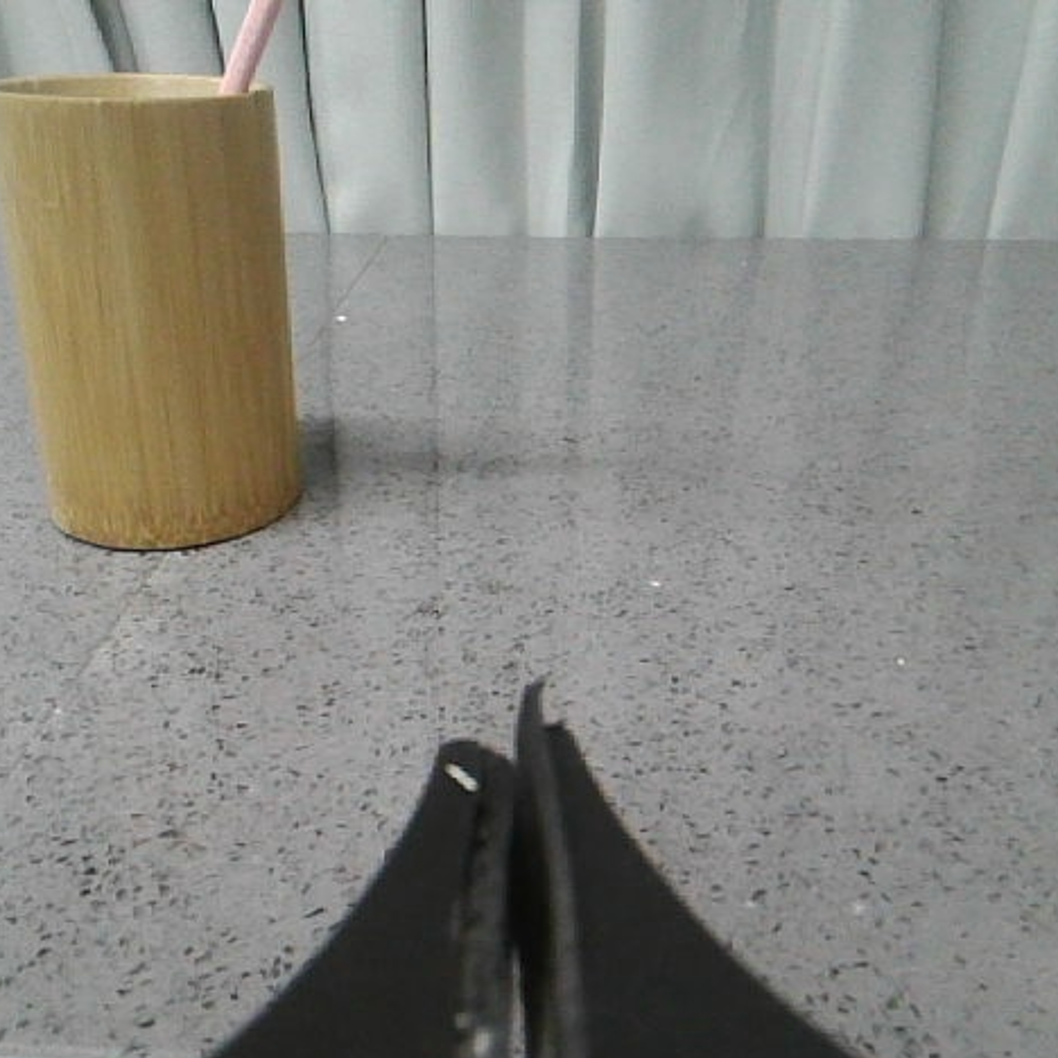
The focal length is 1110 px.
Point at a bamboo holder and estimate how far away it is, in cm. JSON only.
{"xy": [145, 313], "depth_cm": 31.1}
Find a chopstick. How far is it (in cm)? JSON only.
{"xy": [252, 39], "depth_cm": 30.5}
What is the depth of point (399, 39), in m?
0.702
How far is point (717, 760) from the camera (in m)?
0.251
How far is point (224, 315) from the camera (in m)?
0.322
